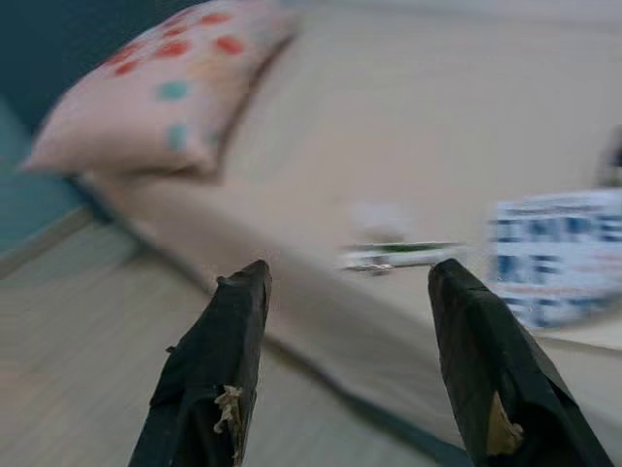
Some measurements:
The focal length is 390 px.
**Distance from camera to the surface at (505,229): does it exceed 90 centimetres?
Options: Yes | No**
No

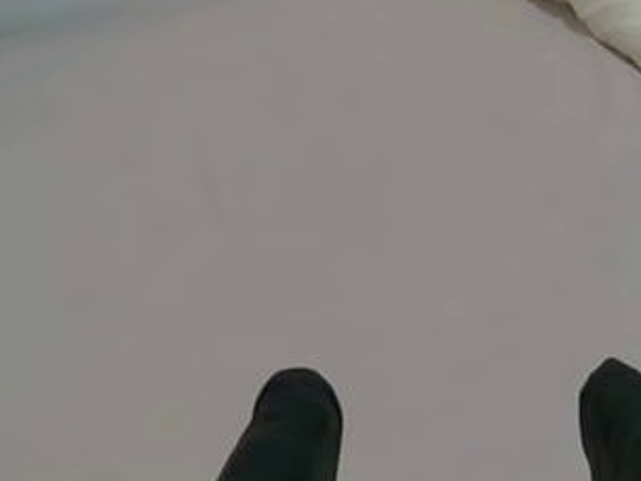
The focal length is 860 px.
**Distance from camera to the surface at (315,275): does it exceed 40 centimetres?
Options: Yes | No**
Yes

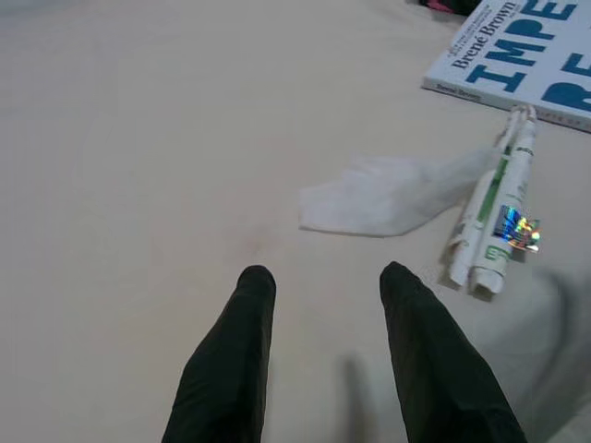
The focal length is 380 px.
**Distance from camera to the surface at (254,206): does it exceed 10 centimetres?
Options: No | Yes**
Yes

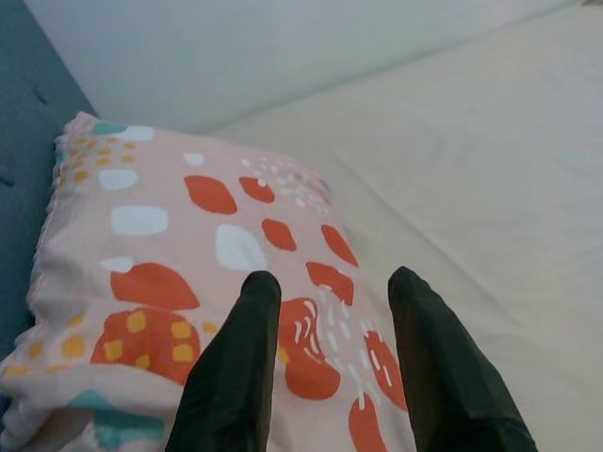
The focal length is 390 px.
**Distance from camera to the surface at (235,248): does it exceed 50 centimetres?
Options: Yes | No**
No

